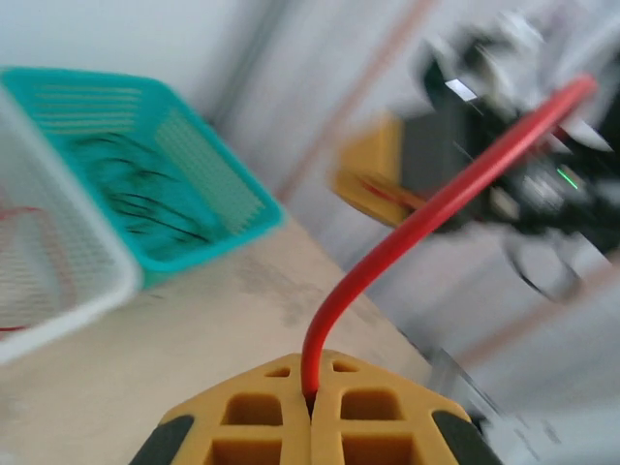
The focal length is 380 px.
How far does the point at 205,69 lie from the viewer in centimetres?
86.2

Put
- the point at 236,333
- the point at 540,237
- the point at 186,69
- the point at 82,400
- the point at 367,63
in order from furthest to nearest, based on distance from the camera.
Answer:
the point at 186,69, the point at 367,63, the point at 236,333, the point at 82,400, the point at 540,237

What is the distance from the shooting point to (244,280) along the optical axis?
60.2cm

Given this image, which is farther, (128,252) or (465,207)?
(128,252)

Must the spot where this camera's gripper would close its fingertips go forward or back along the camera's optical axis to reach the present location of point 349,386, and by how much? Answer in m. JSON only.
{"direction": "back", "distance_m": 0.021}

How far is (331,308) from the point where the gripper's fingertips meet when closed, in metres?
0.033

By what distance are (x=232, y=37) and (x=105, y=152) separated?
1.366 feet

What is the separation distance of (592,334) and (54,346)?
2.608ft

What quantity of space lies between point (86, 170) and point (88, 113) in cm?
9.7

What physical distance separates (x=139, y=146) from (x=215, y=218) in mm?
190

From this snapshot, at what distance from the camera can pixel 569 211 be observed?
0.711 ft

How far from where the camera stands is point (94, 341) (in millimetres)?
415

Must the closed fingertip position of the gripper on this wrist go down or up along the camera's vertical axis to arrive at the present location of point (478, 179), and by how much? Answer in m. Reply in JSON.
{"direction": "up", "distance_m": 0.042}

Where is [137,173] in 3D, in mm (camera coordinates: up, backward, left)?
(92, -619, 278)

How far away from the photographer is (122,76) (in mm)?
599

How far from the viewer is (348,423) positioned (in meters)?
0.061

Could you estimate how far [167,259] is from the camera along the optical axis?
0.541 metres

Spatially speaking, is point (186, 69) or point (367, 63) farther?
point (186, 69)

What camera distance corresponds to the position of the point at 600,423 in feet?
1.237

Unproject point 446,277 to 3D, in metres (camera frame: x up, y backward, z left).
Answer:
(-0.093, -0.738, -0.274)

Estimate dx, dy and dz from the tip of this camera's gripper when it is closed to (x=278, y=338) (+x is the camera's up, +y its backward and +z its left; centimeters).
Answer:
(-12.7, -46.9, 4.2)

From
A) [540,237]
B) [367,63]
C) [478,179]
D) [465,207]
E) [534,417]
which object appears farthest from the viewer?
[367,63]

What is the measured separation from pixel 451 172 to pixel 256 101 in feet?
2.426

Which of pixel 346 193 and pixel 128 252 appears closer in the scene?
pixel 346 193

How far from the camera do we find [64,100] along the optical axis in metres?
0.545

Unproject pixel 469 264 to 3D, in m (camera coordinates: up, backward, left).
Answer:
(-0.066, -0.709, -0.308)

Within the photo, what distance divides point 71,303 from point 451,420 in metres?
0.453
